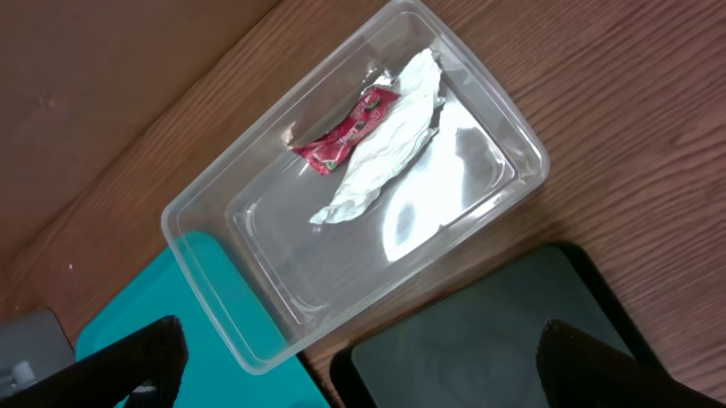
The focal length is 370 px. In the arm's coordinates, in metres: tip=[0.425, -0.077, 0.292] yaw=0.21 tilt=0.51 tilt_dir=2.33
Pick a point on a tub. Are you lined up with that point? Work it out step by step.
Tub: at (227, 237)
Where the gripper would land: (442, 235)
Gap right in the image: about -0.257 m
Gap up in the image: about -0.009 m
Image right, in the arm's axes = (cos(yaw), sin(yaw)) = (cos(0.21), sin(0.21)) = (0.978, 0.208)
Image up, in the arm's axes = (-sin(yaw), cos(yaw)) = (-0.208, 0.978)
Move = gap right * image right + gap up * image up = -0.257 * (0.978, 0.208) + (-0.009) * (-0.208, 0.978) = (-0.249, -0.062) m
Goal = tip + move = (0.425, -0.077) + (-0.249, -0.062) = (0.176, -0.139) m
Distance to move = sqrt((-0.249)^2 + (-0.062)^2) = 0.257 m
Lined up (within 0.02 m)? 0.257 >= 0.02, so no
